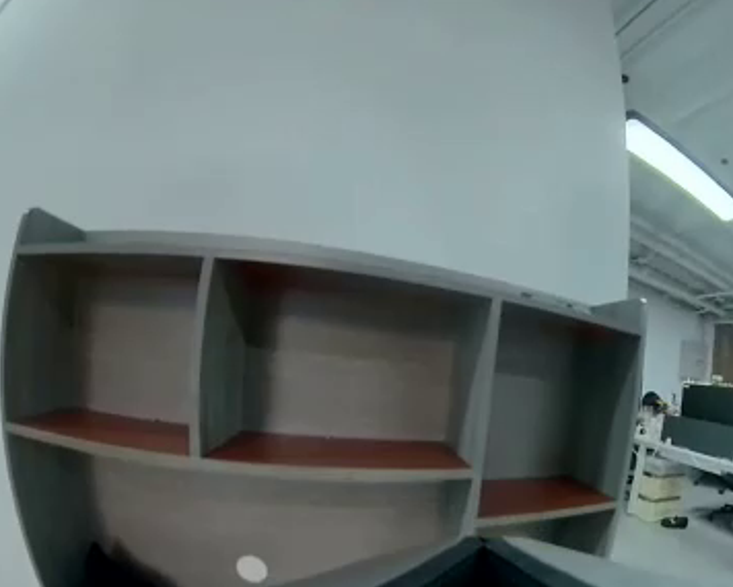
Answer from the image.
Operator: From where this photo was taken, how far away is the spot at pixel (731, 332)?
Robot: ~2631 mm
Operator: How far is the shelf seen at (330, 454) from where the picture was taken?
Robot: ~349 mm
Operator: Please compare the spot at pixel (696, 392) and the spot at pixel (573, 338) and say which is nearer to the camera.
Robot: the spot at pixel (573, 338)
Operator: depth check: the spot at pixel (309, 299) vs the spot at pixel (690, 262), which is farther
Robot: the spot at pixel (690, 262)
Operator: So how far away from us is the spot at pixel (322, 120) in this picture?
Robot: ~515 mm
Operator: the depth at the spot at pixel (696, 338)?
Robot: ~2975 mm
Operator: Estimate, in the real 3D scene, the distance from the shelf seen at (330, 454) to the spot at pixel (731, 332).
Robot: ~5924 mm
